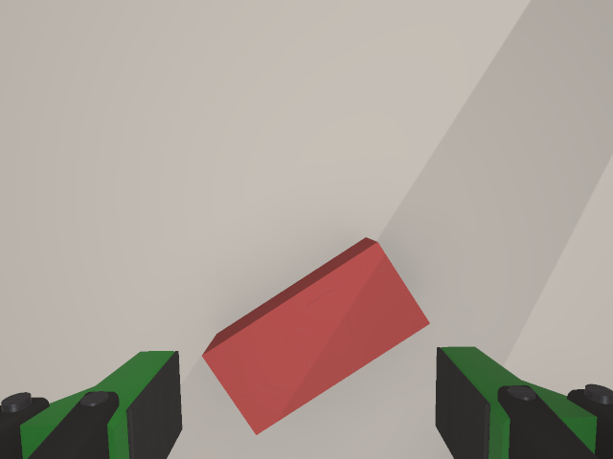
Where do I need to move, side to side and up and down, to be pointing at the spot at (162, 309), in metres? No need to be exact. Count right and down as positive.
[-0.06, 0.00]

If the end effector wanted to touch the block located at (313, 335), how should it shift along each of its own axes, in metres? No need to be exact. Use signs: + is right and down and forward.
[0.00, 0.00, 0.03]

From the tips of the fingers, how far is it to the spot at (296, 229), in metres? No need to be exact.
0.07

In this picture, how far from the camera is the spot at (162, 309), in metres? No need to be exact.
0.16

